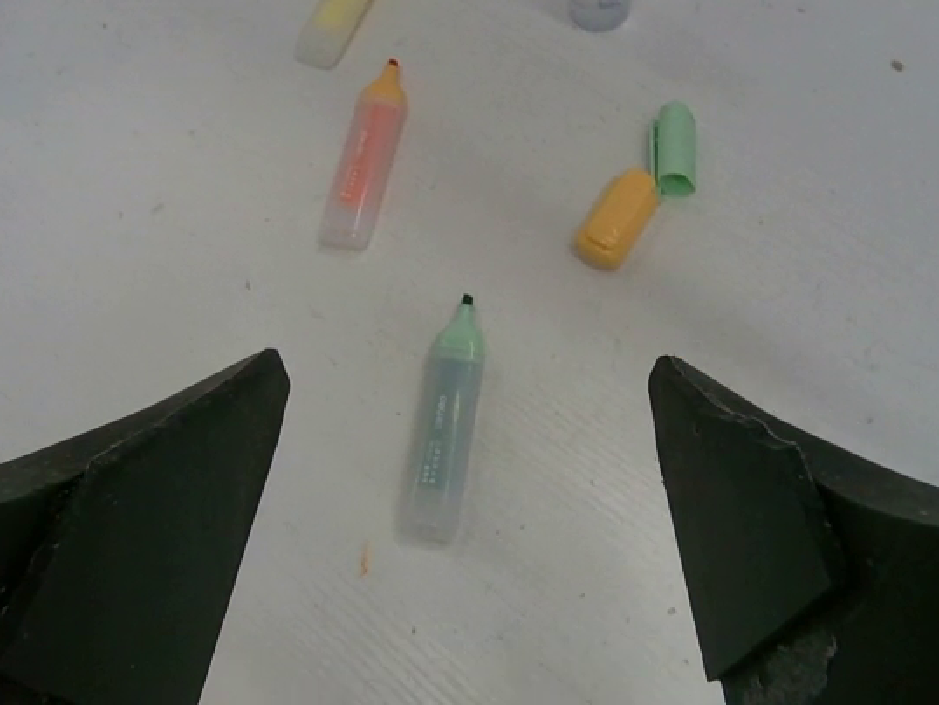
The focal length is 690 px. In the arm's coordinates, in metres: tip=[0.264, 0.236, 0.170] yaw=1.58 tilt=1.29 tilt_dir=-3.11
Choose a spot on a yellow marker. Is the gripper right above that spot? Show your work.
Yellow marker: pixel (608, 234)
Spot straight below the gripper: (505, 473)
Error right in the picture ~ 0.047 m
Error up in the picture ~ 0.100 m
Picture right, in the arm's axes = (cos(yaw), sin(yaw)) = (cos(1.58), sin(1.58)) = (-0.009, 1.000)
Picture up, in the arm's axes = (-sin(yaw), cos(yaw)) = (-1.000, -0.009)
Move = error right * picture right + error up * picture up = 0.047 * (-0.009, 1.000) + 0.100 * (-1.000, -0.009) = (-0.100, 0.046) m
Target = tip + move = (0.264, 0.236) + (-0.100, 0.046) = (0.164, 0.282) m
Distance to move = sqrt((-0.100)**2 + 0.046**2) = 0.110 m
Lined up (within 0.02 m)? 0.110 >= 0.02, so no
